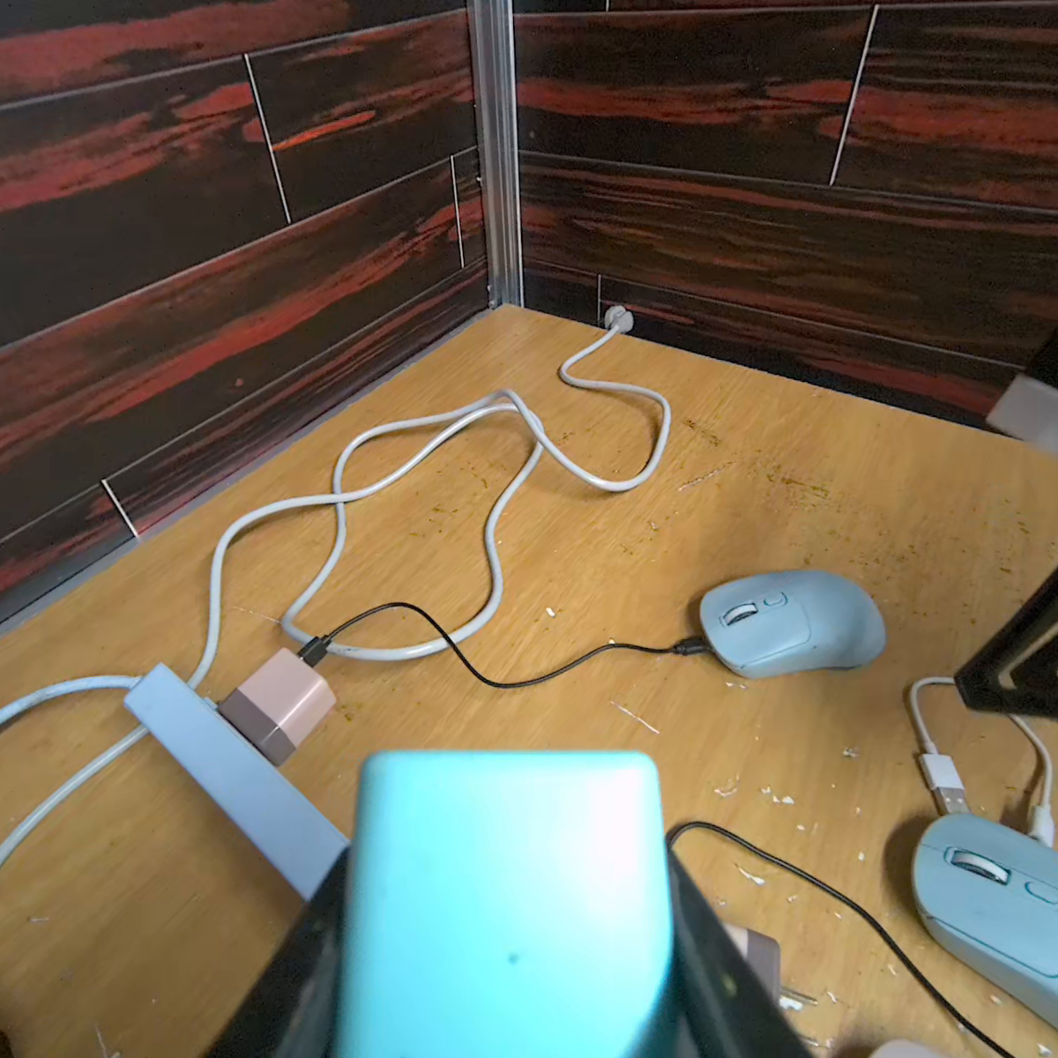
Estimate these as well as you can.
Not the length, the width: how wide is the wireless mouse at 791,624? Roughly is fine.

Approximately 55 millimeters.

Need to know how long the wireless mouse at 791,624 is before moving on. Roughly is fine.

Approximately 98 millimeters.

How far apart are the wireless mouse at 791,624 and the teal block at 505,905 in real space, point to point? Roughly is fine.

Approximately 315 millimeters.

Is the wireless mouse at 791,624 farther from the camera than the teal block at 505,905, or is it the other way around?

The wireless mouse.

